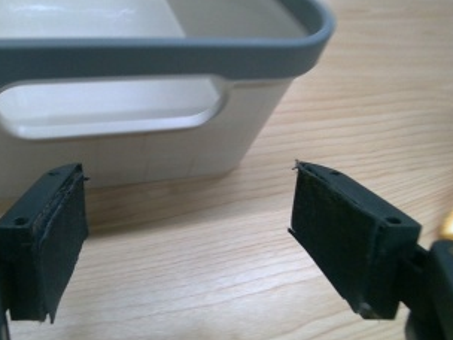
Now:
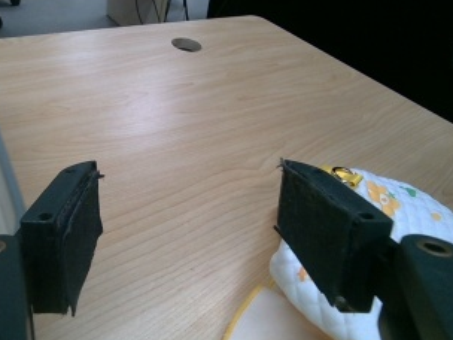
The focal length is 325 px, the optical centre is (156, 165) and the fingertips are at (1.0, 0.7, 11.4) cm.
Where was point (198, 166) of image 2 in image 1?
[387, 79]
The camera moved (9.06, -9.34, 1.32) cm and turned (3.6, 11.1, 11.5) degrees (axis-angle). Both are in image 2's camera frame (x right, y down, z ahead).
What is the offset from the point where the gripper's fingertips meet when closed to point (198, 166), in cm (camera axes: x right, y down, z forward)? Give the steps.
Same point in image 1: (387, 79)
Lens distortion: small
Corrected for the turn = (387, 79) rotated by (-3.6, -11.1, -11.5) degrees = (284, 75)
Shift in y = 75 - 166 = -91 px
Pixels from centre = 75 - 165 = -90 px
Depth = (focal length · move down - pixels from centre · move ahead) / shift = (325 · (-9.34) - (-90) · 1.32) / (-91) = (-3035.5 - (-118.8)) / (-91) = -2916.7 / (-91) = 32.1 cm
Right of the camera = (x - centre x) · depth / focal length = (198 - 156) · 32.1 / 325 = 4.1 cm
Down from the camera = (y - centre y) · depth / focal length = (166 - 165) · 32.1 / 325 = 0.1 cm
Offset = (right, down, depth) - fingertips = (4.1, 0.1, 32.1) - (1.0, 0.7, 11.4) = (3.1, -0.6, 20.7) cm
Between the fingers? no
